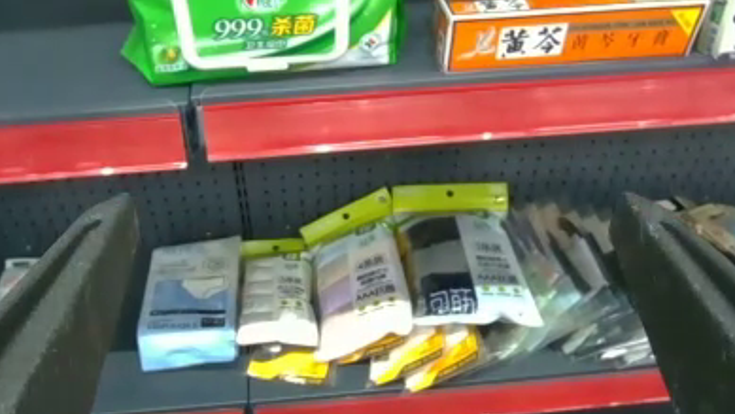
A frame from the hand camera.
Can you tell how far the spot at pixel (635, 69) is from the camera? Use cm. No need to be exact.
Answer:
48 centimetres
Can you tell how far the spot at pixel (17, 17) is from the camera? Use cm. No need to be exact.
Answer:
54 centimetres
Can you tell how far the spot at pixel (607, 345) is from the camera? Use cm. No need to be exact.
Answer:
79 centimetres
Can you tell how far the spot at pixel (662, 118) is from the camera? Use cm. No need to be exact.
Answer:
50 centimetres
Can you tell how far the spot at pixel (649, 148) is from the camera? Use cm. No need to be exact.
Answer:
94 centimetres
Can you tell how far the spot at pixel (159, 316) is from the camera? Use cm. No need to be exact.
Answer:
75 centimetres
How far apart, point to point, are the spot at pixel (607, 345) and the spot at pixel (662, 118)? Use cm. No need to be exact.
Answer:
38 centimetres
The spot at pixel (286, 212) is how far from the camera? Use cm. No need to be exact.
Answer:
89 centimetres
